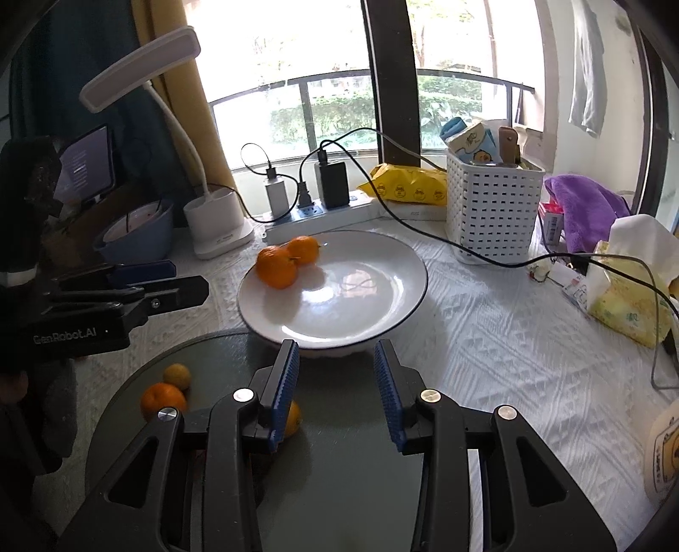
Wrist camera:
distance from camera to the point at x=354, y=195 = 40 cm
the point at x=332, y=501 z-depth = 11 cm
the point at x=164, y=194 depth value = 43 cm
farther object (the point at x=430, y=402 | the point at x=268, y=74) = the point at x=268, y=74
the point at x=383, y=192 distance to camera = 36 cm
